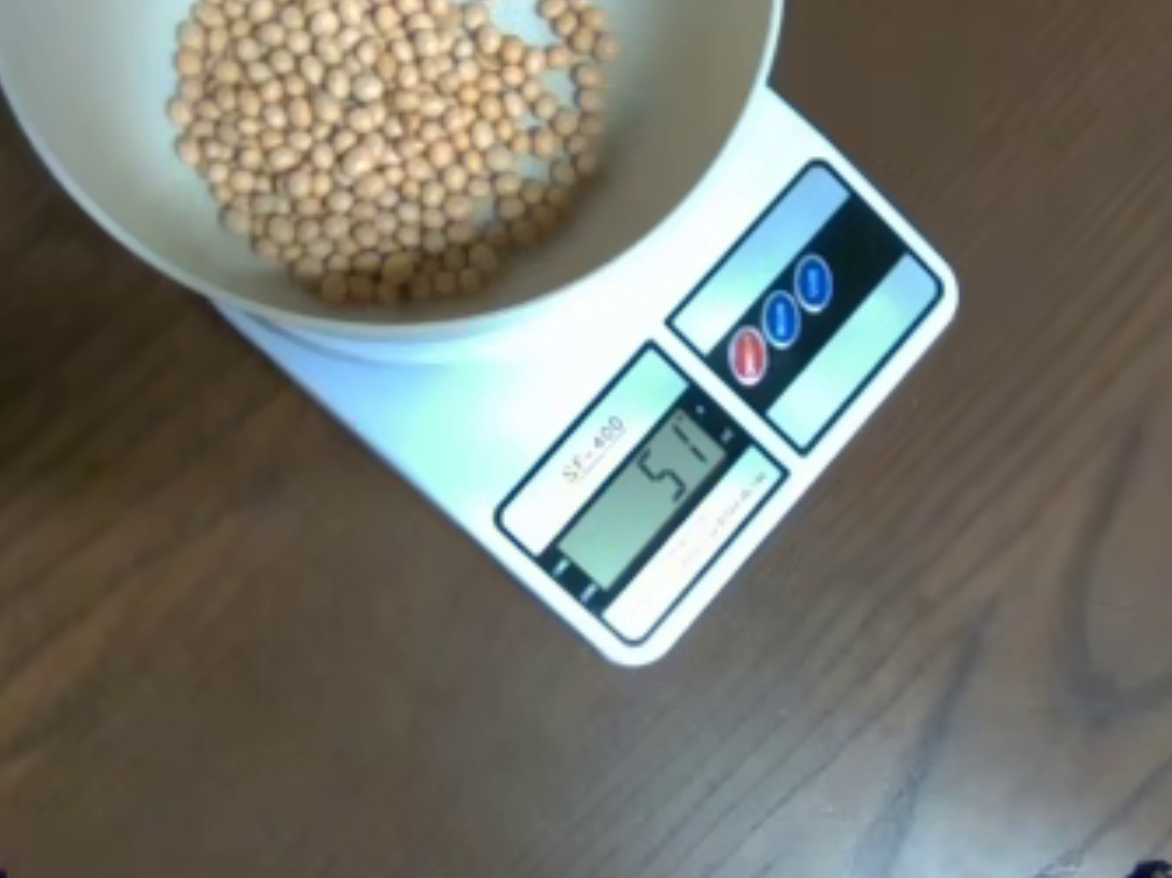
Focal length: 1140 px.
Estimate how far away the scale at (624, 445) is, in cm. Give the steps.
Physical size ~ 15.0 cm
Edge pixels: (432, 498), (784, 104)
Size in pixels = sqrt((784 - 432)**2 + (498 - 104)**2) = 528 px
Distance from the camera = focal length * physical size / size in pixels = 1140 * 15.0 / 528 = 32.4 cm
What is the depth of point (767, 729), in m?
0.332
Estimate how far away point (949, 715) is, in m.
0.338
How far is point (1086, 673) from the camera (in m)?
0.343
